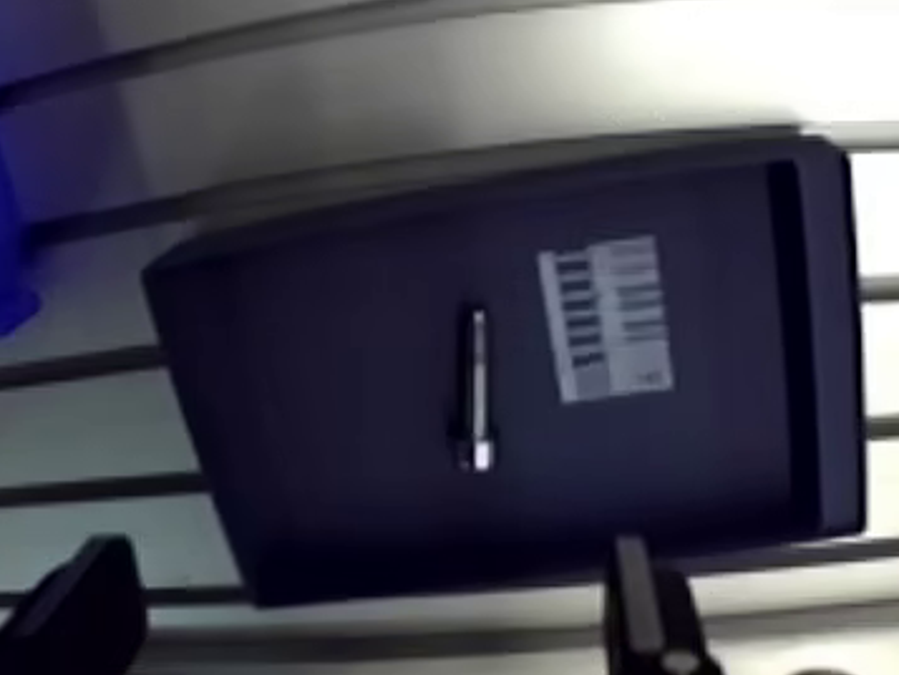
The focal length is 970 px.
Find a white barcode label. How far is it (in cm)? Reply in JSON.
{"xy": [605, 295], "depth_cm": 29.4}
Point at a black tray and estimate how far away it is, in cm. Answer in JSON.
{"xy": [703, 462], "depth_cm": 31.8}
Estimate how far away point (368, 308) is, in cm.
29.9
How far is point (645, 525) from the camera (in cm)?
32.8
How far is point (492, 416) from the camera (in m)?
0.306
